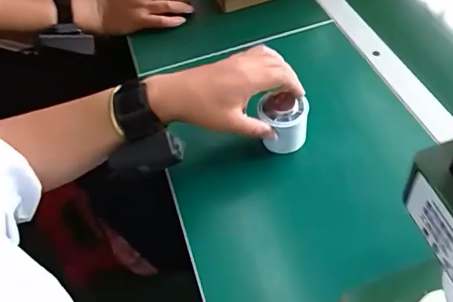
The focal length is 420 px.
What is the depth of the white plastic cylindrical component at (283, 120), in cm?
47.3
